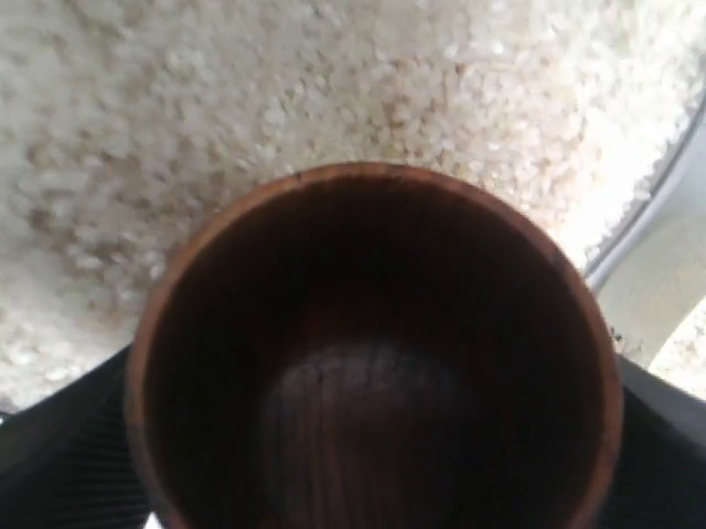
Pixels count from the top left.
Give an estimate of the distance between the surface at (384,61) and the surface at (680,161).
~10 cm

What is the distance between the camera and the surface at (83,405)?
Estimated at 8 cm.

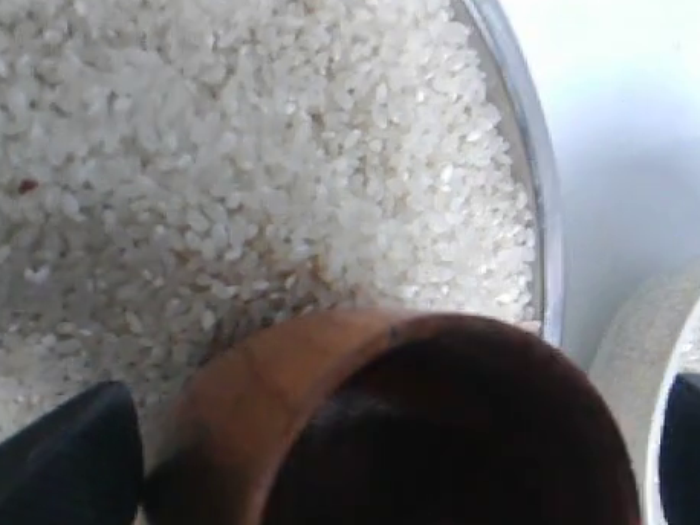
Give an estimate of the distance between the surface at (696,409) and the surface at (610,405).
~13 cm

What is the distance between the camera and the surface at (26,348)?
Estimated at 14 cm.

